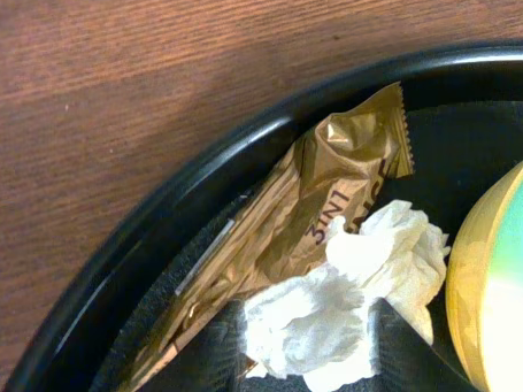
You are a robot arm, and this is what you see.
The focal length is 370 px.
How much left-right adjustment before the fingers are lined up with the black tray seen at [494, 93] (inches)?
2.8in right.
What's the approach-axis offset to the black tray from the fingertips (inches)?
Approximately 2.9in.
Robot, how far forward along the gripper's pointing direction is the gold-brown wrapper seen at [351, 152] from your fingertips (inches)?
Approximately 1.5in.
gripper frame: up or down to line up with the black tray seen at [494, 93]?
Up.
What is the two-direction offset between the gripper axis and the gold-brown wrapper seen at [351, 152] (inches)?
0.5in right and 1.2in up.
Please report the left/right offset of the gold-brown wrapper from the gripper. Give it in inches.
0.5in right.
